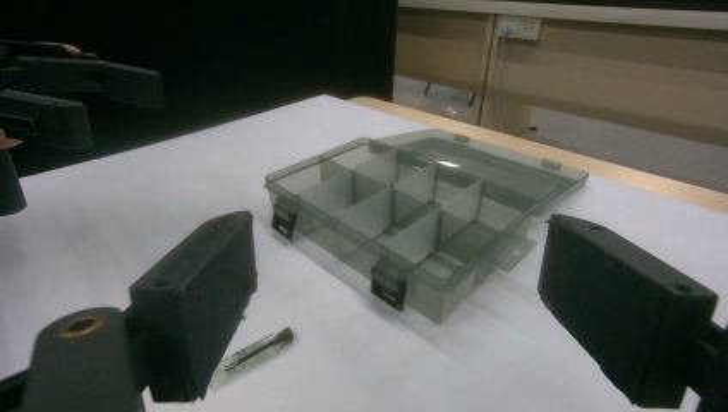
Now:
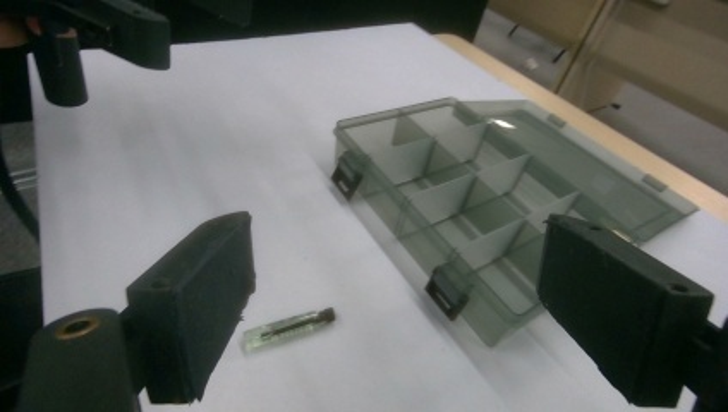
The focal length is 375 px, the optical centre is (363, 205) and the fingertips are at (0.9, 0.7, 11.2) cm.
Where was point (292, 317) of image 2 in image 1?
[253, 344]
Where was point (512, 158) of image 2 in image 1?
[420, 169]
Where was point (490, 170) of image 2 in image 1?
[404, 182]
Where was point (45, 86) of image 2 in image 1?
out of view
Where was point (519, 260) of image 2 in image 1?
[452, 249]
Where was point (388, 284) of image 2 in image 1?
[338, 298]
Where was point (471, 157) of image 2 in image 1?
[393, 181]
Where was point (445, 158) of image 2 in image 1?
[369, 185]
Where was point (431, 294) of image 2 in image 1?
[377, 294]
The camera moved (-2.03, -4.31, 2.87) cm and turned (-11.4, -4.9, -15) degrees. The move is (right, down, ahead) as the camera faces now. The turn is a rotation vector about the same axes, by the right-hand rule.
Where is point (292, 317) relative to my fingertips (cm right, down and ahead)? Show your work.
Same point in image 1: (253, 344)
Lens distortion: small
Without the rotation = (253, 344) rotated by (11.4, 4.9, 15) degrees = (270, 236)
Parallax in y = 236 − 317 = -81 px
Pixels from centre = 236 − 205 = 31 px
Depth = (focal length × move down − pixels from centre × move ahead) / parallax = (375 × (-4.31) − 31 × 2.87) / (-81) = (-1616.25 − 88.97) / (-81) = -1705.22 / (-81) = 21.1 cm
Right of the camera = (x − centre x) × depth / focal length = (292 − 363) × 21.1 / 375 = -4.0 cm
Down from the camera = (y − centre y) × depth / focal length = (317 − 205) × 21.1 / 375 = 6.3 cm
Offset = (right, down, depth) − fingertips = (-4.0, 6.3, 21.1) − (0.9, 0.7, 11.2) = (-4.9, 5.6, 9.9) cm
Between the fingers? no
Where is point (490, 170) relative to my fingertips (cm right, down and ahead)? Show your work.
Same point in image 1: (404, 182)
Lens distortion: small
Without the rotation = (404, 182) rotated by (11.4, 4.9, 15) degrees = (453, 122)
Parallax in y = 122 − 170 = -48 px
Pixels from centre = 122 − 205 = -83 px
Depth = (focal length × move down − pixels from centre × move ahead) / parallax = (375 × (-4.31) − (-83) × 2.87) / (-48) = (-1616.25 − (-238.21)) / (-48) = -1378.04 / (-48) = 28.7 cm
Right of the camera = (x − centre x) × depth / focal length = (490 − 363) × 28.7 / 375 = 9.7 cm
Down from the camera = (y − centre y) × depth / focal length = (170 − 205) × 28.7 / 375 = -2.7 cm
Offset = (right, down, depth) − fingertips = (9.7, -2.7, 28.7) − (0.9, 0.7, 11.2) = (8.8, -3.4, 17.5) cm
Between the fingers? no
